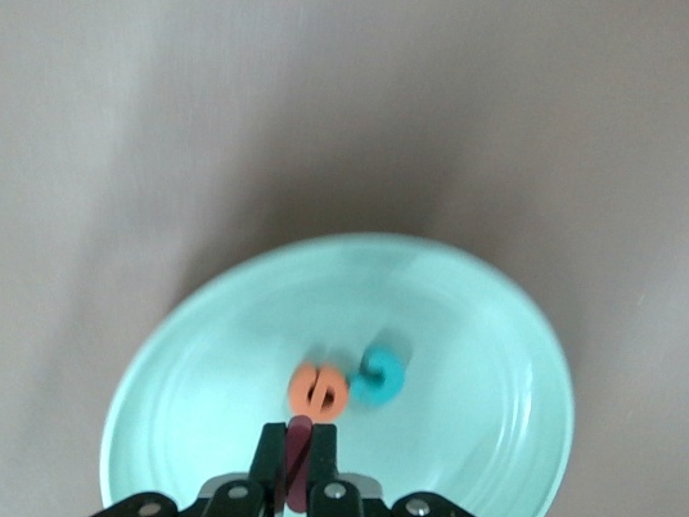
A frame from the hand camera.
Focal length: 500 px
Question: Could you check which is nearer to the camera, the surface at (526, 450) or the surface at (162, 63)?
Answer: It's the surface at (162, 63).

